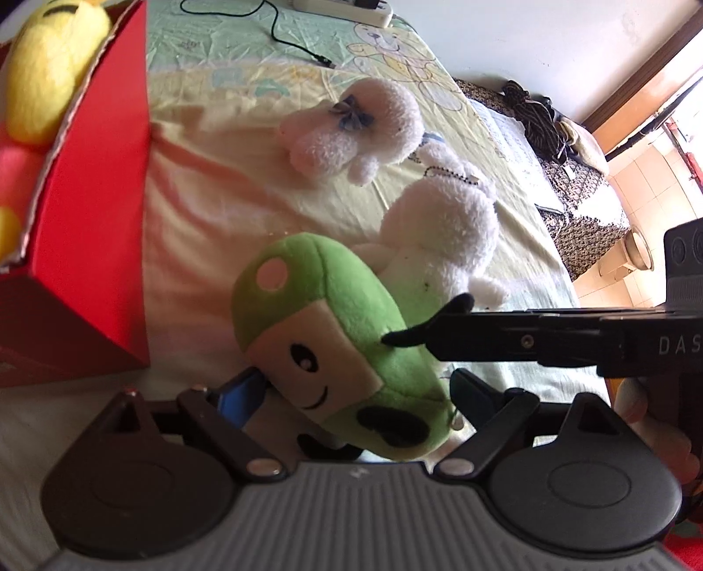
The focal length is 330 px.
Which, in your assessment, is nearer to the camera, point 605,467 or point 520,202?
point 605,467

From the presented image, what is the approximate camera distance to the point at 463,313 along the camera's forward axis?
0.399 feet

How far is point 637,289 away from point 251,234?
102.37 inches

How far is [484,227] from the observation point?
0.188 meters

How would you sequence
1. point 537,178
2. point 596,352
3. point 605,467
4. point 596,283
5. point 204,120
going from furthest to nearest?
point 596,283, point 537,178, point 204,120, point 596,352, point 605,467

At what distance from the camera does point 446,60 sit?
0.640 m

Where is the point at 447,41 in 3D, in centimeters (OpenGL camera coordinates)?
(20.0, 58.7, -57.9)

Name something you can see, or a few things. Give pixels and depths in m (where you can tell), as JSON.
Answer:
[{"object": "green mushroom toy", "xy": [333, 346], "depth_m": 0.121}, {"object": "cartoon-print bedsheet", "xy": [229, 185], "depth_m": 0.217}, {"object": "yellow plush toy", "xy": [48, 66]}, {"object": "black cable", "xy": [274, 34]}]

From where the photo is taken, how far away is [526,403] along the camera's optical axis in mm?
84

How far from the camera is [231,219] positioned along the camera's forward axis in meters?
0.210

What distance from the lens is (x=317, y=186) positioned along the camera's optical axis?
0.244m

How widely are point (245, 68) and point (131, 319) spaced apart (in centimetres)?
29.3

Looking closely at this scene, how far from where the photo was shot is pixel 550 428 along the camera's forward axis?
0.080 meters

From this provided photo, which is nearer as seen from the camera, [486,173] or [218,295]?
[218,295]

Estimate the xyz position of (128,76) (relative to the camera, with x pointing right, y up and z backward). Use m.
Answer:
(-0.128, 0.119, -0.115)

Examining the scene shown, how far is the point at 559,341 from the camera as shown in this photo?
9.6cm

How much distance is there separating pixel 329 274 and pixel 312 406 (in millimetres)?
54

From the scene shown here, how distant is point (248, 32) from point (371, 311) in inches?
16.66
